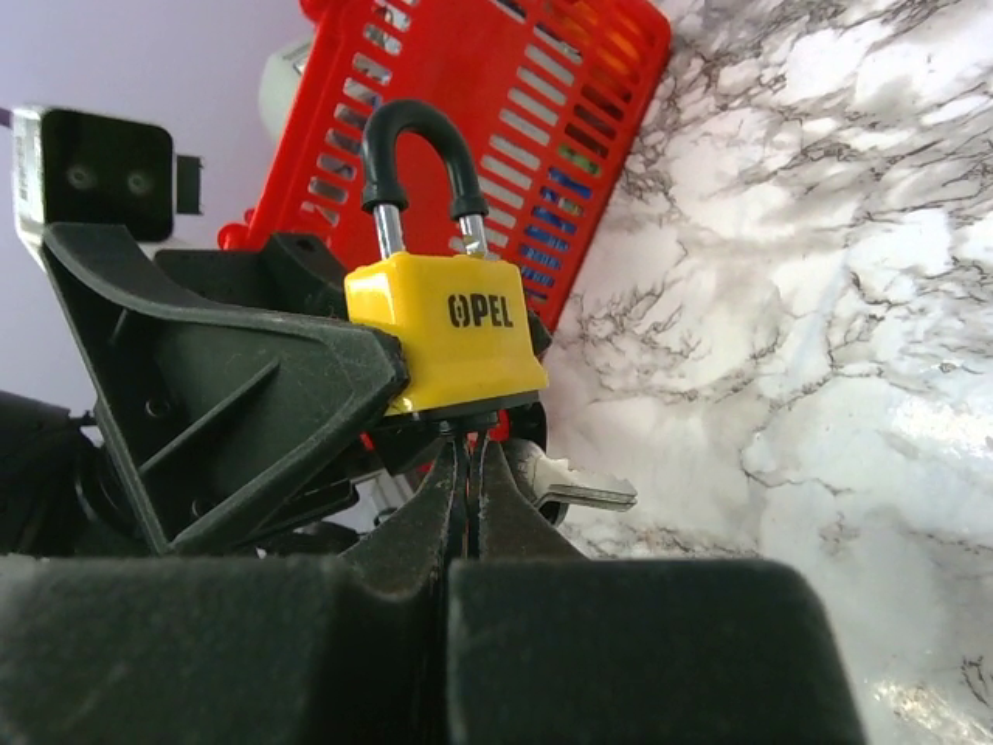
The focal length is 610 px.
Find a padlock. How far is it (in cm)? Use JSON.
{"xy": [453, 309], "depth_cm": 13.4}
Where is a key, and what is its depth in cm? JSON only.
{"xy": [550, 480], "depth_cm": 15.4}
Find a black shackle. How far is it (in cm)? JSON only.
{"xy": [384, 197], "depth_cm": 13.5}
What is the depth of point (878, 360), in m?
0.239
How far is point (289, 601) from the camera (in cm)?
3.5
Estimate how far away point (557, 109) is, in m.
0.424
